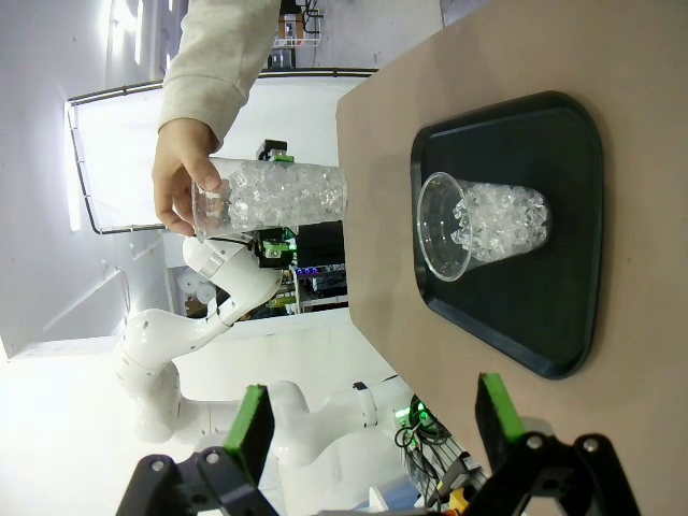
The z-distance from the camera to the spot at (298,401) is 34.8 in.
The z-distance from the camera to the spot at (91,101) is 80.5 in.
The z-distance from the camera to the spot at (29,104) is 77.4 in.
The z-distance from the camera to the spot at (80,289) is 111.8 in.
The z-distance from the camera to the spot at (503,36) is 12.9 in.
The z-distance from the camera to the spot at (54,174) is 95.7 in.
